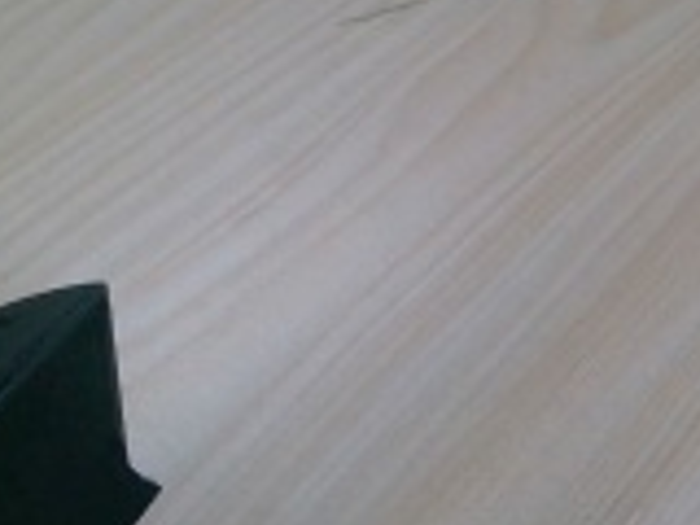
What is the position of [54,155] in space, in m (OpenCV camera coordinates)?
(-0.077, -0.028, 0.261)

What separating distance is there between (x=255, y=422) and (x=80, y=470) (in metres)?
0.131

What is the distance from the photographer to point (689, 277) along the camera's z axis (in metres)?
0.242

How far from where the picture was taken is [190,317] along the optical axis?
23.3 centimetres

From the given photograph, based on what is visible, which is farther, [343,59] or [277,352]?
[343,59]

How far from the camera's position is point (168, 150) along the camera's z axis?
26.3 cm

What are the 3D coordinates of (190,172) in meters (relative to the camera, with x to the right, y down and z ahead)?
(-0.041, -0.024, 0.258)

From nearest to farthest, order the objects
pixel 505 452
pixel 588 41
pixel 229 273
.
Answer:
pixel 505 452 → pixel 229 273 → pixel 588 41

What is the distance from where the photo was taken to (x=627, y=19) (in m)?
0.299

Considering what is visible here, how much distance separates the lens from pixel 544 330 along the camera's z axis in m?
0.232

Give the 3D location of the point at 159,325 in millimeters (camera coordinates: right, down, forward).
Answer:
(-44, 15, 231)

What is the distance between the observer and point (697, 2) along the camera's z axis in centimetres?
30.7

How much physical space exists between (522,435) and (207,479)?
71 millimetres

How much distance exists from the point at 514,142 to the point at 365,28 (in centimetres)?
6.1

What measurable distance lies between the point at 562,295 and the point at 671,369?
3.3 cm

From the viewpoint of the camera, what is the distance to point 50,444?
0.082 meters

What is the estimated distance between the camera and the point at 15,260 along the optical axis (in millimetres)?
242

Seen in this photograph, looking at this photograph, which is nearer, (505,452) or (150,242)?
(505,452)

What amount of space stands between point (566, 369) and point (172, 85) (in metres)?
0.137

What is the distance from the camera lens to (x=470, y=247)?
0.246 m

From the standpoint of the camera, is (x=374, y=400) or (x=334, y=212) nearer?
(x=374, y=400)

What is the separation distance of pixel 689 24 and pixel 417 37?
90 millimetres

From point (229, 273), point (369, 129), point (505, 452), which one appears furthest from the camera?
point (369, 129)
